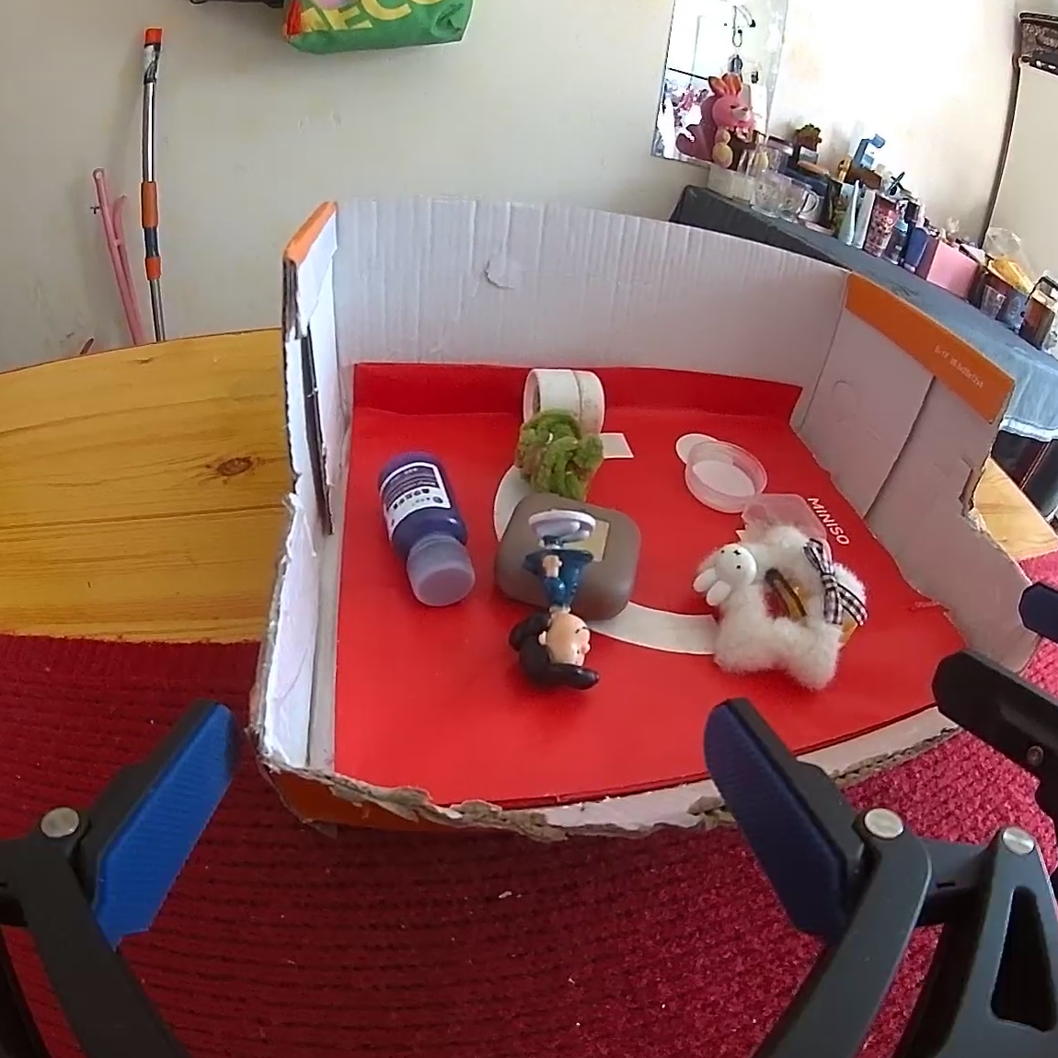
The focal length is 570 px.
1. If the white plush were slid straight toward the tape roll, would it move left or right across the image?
left
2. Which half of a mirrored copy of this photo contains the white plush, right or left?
left
